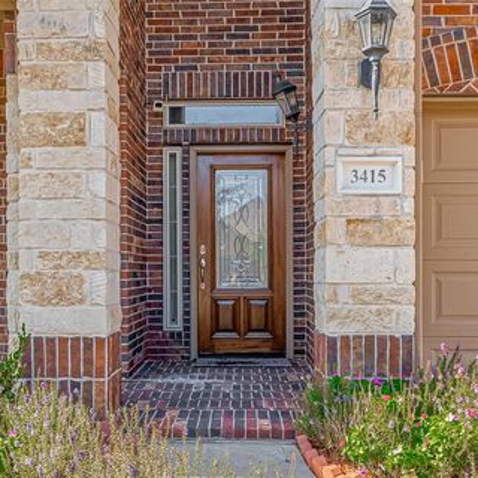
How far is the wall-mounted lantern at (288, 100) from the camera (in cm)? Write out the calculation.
Opposite edges: (275, 76), (299, 117)
Actual span ≈ 37.2 cm
Apparent span = √((299 - 275)² + (117 - 76)²) = 48 px
Focal length ≈ 590 px
Distance = focal length · actual span / apparent span = 590 · 37.2 / 48 = 457.2 cm
